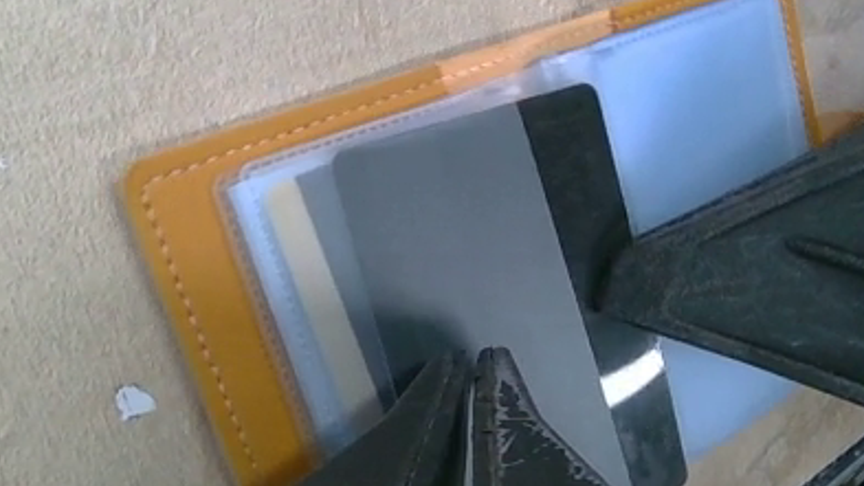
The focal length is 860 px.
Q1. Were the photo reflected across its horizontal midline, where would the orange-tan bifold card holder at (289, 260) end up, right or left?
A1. left

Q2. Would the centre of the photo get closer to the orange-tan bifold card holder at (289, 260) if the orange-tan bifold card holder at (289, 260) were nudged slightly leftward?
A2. no

